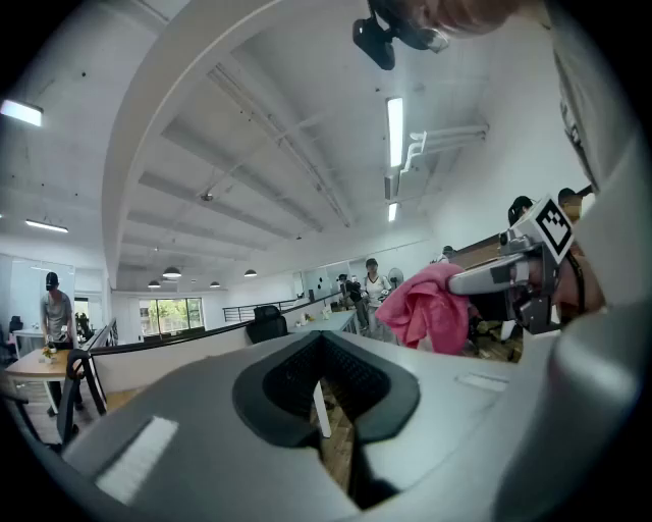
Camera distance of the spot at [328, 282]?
Estimated at 6.20 m.
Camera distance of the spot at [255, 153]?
Estimated at 2.13 m.
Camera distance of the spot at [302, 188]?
Estimated at 3.54 m.
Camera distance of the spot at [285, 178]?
Estimated at 3.13 m.
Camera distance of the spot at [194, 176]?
Estimated at 2.33 m.
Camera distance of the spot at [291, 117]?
Estimated at 1.63 m.
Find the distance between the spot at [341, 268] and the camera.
I'd say 6.10 m.
